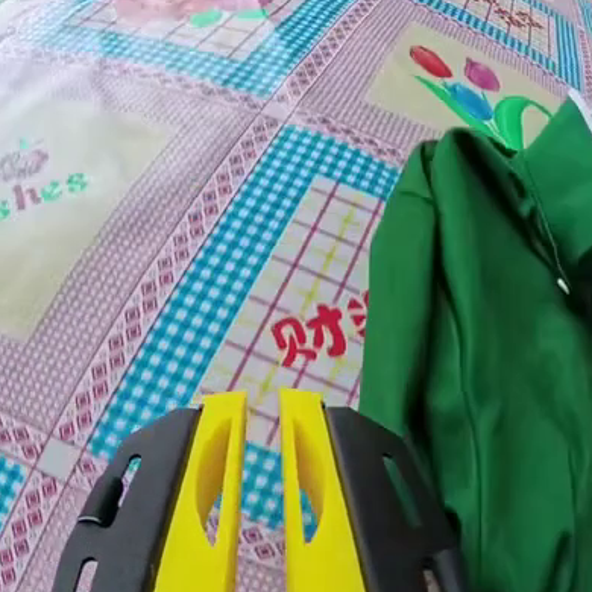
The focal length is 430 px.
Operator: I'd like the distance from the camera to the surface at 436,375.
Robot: 196 millimetres
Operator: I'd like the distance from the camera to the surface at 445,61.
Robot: 357 millimetres
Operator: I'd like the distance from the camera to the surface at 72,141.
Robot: 249 millimetres
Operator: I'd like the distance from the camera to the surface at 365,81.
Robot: 319 millimetres
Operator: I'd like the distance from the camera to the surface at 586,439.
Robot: 215 millimetres
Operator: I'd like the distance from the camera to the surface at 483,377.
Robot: 192 millimetres
